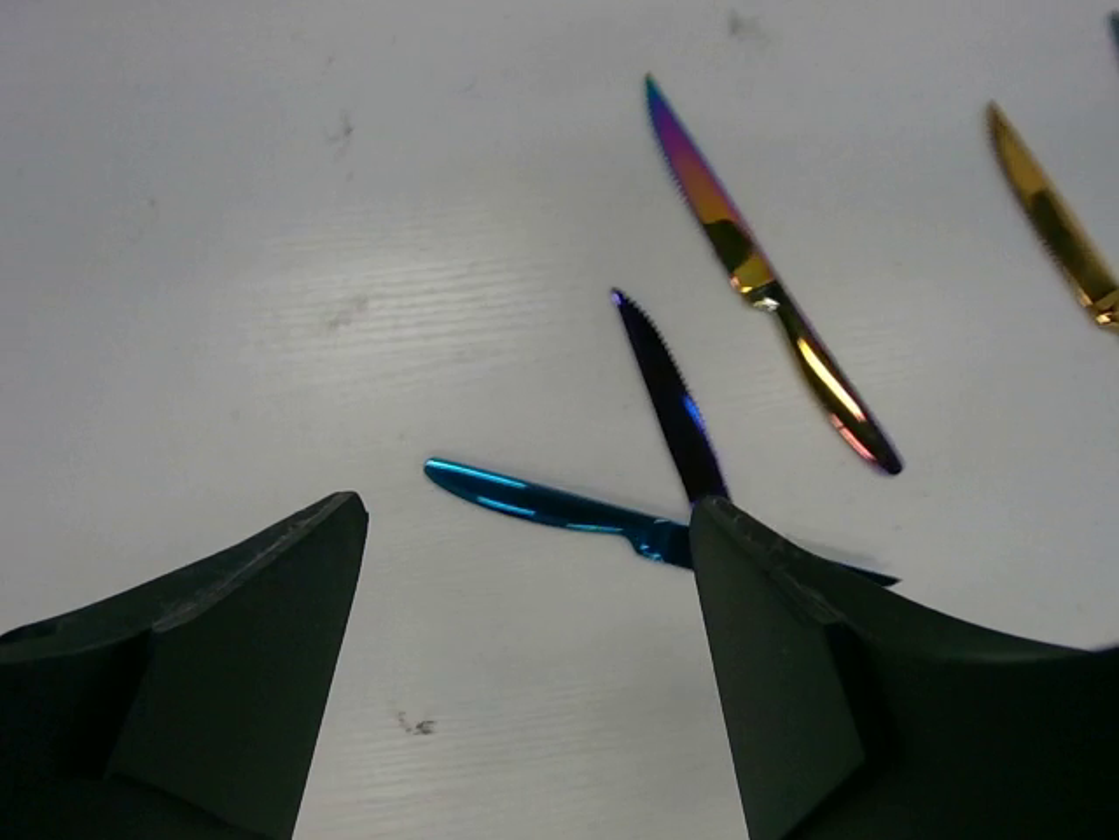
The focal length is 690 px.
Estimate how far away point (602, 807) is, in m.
0.302
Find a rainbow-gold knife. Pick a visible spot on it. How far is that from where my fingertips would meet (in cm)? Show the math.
Where the fingertips would meet: pixel (527, 508), depth ≈ 14.9 cm
Rainbow-gold knife: pixel (756, 280), depth ≈ 31.5 cm
Forward = object depth - fingertip depth = 31.5 - 14.9 = 16.6 cm
Right of the fingertips ≈ 10.0 cm
Down from the fingertips ≈ -8.6 cm
Distance = √(forward² + right² + down²) = √(16.6² + 10.0² + (-8.6)²) = 21.2 cm
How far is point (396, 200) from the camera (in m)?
0.313
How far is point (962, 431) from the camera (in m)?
0.314
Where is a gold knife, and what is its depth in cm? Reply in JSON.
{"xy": [1077, 258], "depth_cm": 31.7}
